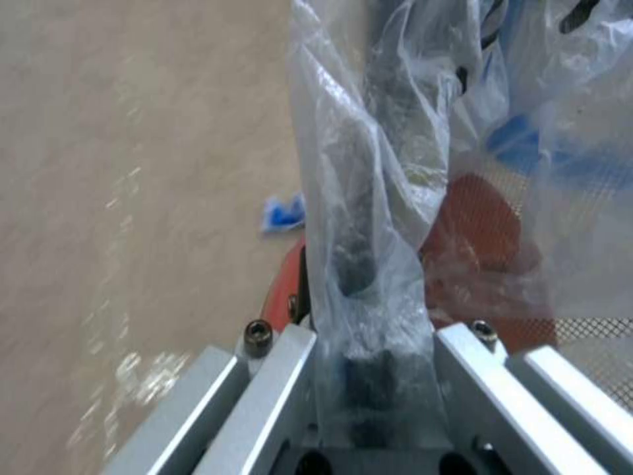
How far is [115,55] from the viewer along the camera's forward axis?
0.523 meters

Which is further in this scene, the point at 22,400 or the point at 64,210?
the point at 64,210

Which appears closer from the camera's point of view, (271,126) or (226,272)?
(226,272)

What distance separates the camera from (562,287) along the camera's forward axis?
0.184m

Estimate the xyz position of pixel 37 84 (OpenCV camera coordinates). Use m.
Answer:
(-0.407, -0.165, 0.466)

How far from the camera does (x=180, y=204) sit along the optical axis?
46.9 cm

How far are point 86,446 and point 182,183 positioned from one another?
0.271 meters

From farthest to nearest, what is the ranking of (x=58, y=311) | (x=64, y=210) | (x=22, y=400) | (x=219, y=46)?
(x=219, y=46)
(x=64, y=210)
(x=58, y=311)
(x=22, y=400)

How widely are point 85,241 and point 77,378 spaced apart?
0.130m

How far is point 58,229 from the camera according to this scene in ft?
1.338

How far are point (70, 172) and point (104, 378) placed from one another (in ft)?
0.720

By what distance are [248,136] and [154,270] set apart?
224mm

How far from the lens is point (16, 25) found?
1.602 feet

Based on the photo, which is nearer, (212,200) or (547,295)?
(547,295)

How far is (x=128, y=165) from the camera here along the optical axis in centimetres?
46.5

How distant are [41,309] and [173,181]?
0.196 m

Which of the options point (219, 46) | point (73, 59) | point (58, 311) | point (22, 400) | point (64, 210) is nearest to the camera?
point (22, 400)

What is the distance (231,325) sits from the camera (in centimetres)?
43.1

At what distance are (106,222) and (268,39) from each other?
399 millimetres

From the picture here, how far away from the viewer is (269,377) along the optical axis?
0.244 ft

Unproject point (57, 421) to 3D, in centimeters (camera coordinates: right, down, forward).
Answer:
(-27.9, 14.9, 34.2)

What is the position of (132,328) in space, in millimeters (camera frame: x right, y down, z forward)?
(-228, 85, 394)

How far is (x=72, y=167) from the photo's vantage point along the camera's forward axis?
44.0cm
